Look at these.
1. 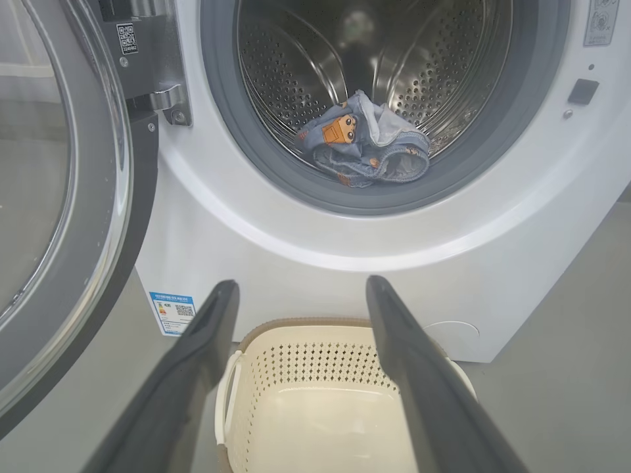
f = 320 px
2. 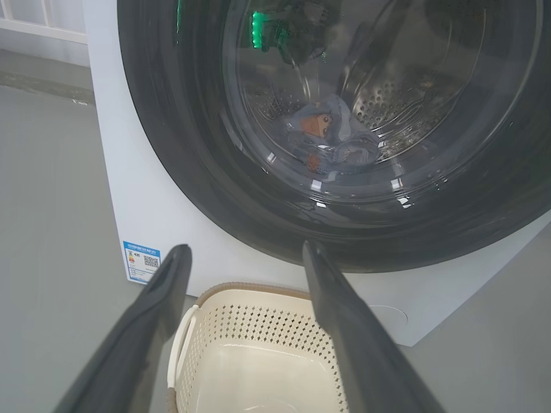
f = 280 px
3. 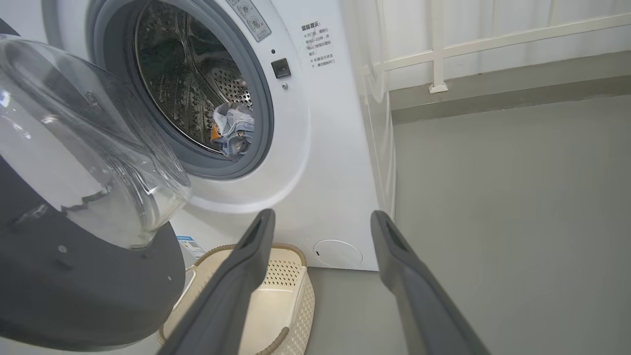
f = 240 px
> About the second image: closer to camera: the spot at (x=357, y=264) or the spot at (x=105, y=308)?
the spot at (x=357, y=264)
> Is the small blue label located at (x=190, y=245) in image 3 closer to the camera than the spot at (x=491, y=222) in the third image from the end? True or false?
false
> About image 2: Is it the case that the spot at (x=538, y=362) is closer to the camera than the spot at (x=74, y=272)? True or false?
false
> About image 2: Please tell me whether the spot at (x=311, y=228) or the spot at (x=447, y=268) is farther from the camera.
the spot at (x=447, y=268)
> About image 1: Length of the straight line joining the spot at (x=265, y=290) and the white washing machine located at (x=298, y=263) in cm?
7 centimeters
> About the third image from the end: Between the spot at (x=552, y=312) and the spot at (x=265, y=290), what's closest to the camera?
the spot at (x=265, y=290)
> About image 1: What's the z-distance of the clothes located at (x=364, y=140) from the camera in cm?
39 centimeters
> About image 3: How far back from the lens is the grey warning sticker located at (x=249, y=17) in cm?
28 centimeters
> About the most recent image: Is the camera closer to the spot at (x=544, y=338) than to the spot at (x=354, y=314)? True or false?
true
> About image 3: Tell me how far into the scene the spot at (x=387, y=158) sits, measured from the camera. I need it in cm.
48 centimeters
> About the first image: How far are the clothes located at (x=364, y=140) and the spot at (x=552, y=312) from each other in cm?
59 centimeters
